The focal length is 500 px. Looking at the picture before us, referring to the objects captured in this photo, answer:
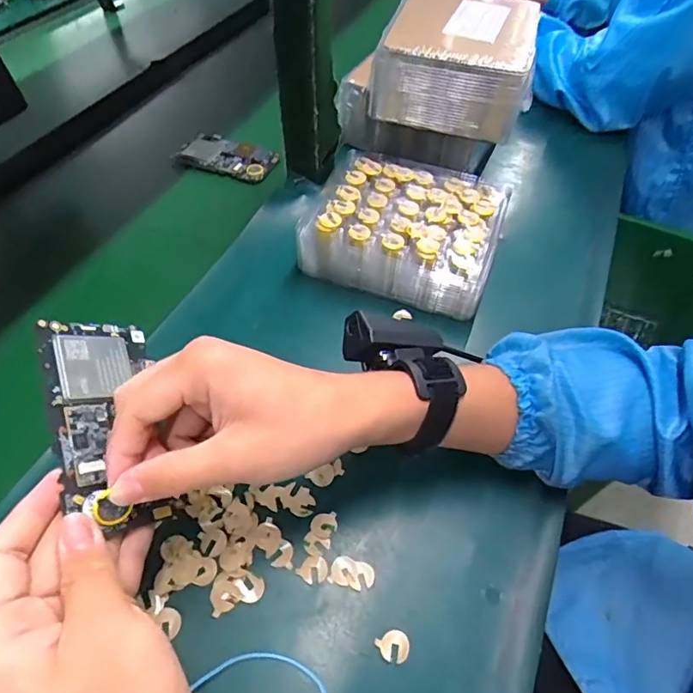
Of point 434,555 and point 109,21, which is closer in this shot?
point 434,555

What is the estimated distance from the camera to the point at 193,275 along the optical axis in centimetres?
54.3

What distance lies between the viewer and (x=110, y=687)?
196 millimetres

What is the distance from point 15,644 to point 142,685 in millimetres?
53

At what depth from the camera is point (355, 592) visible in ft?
1.030

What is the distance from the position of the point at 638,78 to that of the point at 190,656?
2.481ft

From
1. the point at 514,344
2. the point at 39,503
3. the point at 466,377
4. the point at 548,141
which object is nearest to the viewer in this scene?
the point at 39,503

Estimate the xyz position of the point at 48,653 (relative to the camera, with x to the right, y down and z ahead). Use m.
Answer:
(-0.120, 0.124, 0.199)

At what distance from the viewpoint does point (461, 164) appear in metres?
0.562

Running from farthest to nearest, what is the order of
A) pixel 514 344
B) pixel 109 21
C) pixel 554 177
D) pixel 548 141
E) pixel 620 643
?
pixel 109 21, pixel 554 177, pixel 548 141, pixel 620 643, pixel 514 344

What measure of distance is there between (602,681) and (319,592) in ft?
1.007

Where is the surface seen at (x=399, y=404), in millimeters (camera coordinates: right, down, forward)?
(30, 33, 282)

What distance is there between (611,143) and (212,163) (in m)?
0.541

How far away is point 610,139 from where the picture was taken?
0.682 meters

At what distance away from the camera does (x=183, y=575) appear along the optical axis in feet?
1.037

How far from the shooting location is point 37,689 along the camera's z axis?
7.44 inches

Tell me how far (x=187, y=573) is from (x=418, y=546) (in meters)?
0.153

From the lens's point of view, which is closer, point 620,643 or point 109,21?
point 620,643

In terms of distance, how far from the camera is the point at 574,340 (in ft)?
1.240

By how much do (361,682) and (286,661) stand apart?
0.150 feet

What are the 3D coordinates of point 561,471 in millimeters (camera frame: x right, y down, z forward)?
(145, 84, 333)

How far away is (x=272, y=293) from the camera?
1.567 feet

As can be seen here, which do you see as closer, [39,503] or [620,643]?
[39,503]
